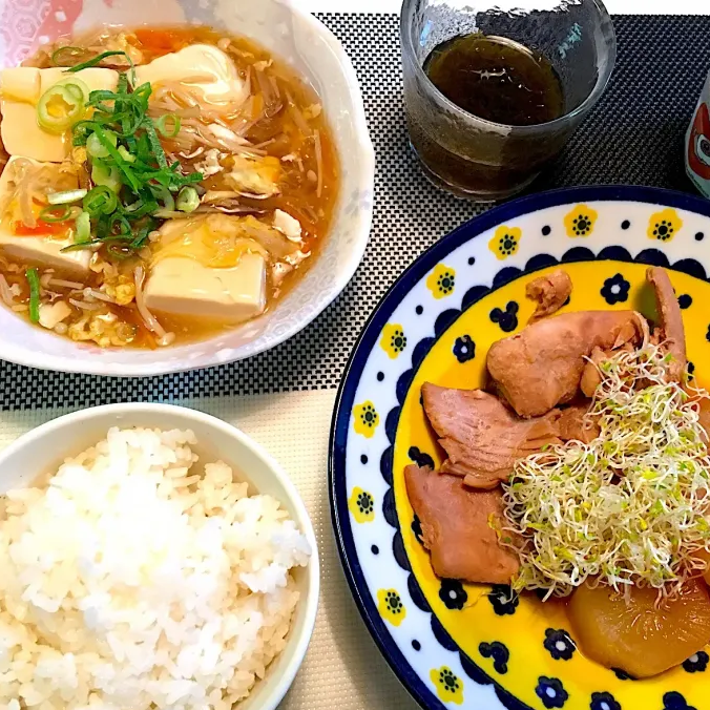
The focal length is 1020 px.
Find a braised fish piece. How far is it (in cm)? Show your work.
Location: (557, 356)
Edges: (498, 388), (639, 314)
Apparent size = sqrt((639 - 498)**2 + (388 - 314)**2) = 159 px
True size ~ 4.9 cm
Distance = focal length * true size / apparent size = 1020 * 4.9 / 159 = 31.4 cm
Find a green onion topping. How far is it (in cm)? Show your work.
Location: (128, 167)
Edges: (120, 51), (134, 255)
Apparent size = sqrt((134 - 120)**2 + (255 - 51)**2) = 204 px
True size ~ 6.5 cm
Distance = focal length * true size / apparent size = 1020 * 6.5 / 204 = 32.5 cm
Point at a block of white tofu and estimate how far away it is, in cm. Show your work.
Location: (207, 270)
Edges: (150, 268), (265, 273)
Apparent size = sqrt((265 - 150)**2 + (273 - 268)**2) = 115 px
True size ~ 3.6 cm
Distance = focal length * true size / apparent size = 1020 * 3.6 / 115 = 31.9 cm
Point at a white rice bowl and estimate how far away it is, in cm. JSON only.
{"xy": [119, 599], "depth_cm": 26.4}
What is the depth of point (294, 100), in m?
0.349
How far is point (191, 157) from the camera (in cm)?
33.9
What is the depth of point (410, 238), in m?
0.350
